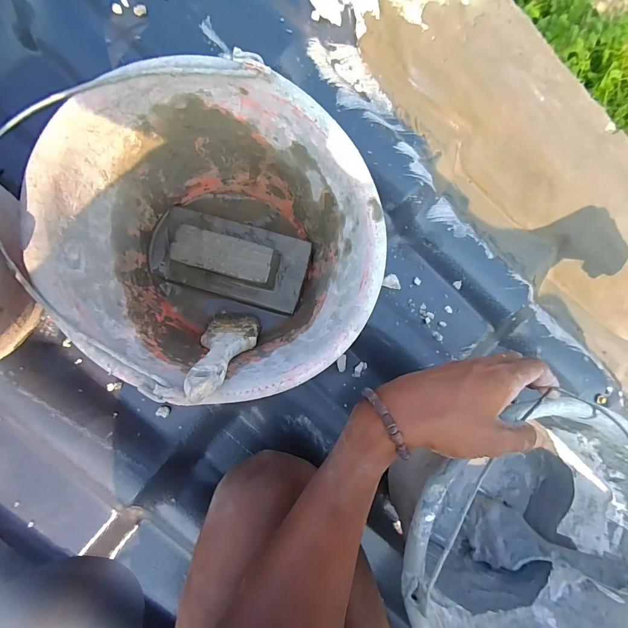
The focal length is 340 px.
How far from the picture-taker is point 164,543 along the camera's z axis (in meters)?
0.405

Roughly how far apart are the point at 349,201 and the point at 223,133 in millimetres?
129

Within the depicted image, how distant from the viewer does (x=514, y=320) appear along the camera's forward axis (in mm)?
478

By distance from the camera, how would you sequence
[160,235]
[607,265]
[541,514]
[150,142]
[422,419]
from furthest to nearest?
[607,265]
[541,514]
[160,235]
[150,142]
[422,419]

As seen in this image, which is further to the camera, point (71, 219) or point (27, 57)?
point (27, 57)

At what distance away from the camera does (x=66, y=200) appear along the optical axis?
24.4 cm

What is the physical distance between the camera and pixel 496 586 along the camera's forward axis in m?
0.384

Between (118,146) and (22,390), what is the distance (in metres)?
0.275

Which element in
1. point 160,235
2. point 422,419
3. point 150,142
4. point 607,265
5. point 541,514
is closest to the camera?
point 422,419

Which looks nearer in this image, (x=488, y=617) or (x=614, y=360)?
(x=488, y=617)

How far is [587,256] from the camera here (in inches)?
19.18

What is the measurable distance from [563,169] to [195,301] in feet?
1.630

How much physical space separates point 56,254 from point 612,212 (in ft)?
2.074

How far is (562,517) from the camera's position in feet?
1.295

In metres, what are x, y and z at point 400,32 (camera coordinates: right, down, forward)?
(0.107, -0.351, 0.424)

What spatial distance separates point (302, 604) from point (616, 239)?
568 millimetres

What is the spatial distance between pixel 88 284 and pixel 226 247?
11.4 cm

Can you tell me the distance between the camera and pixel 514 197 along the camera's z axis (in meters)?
0.474

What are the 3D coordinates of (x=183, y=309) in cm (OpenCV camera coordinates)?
(-14.0, -0.5, 36.5)

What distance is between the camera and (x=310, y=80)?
1.336 feet

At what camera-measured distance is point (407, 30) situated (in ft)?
1.375

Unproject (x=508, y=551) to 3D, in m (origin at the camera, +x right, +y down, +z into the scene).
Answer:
(0.223, 0.273, 0.389)
